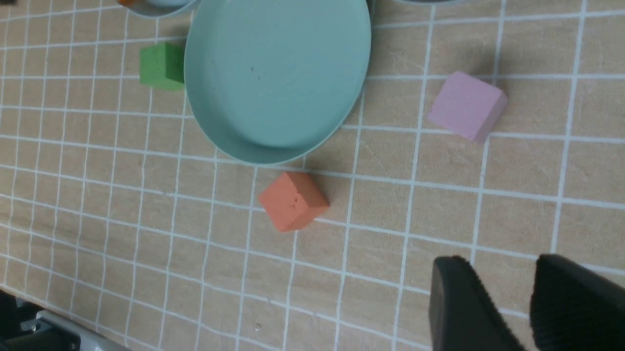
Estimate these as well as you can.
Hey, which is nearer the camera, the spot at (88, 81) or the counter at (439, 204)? the counter at (439, 204)
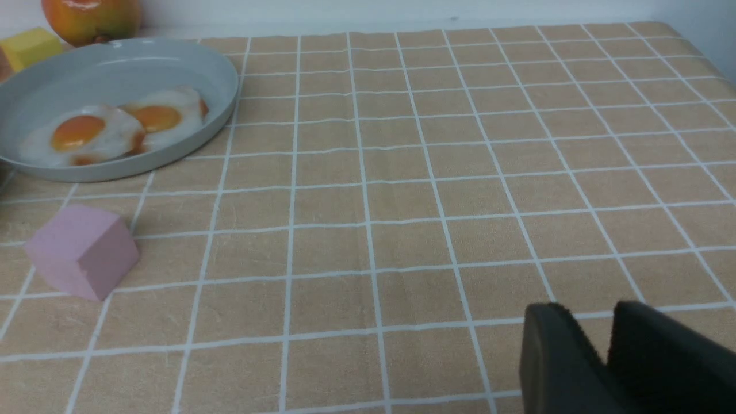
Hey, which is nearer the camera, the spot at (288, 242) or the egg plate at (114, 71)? the spot at (288, 242)
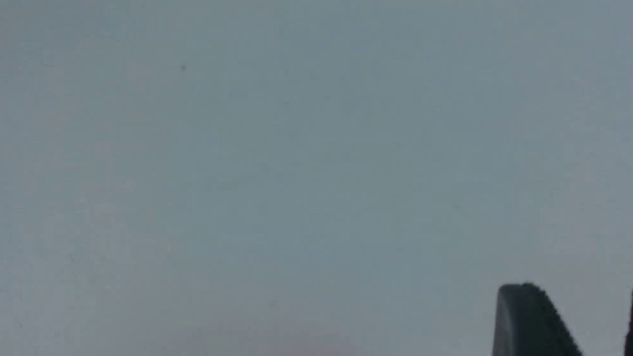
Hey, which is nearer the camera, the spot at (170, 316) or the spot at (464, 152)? the spot at (464, 152)
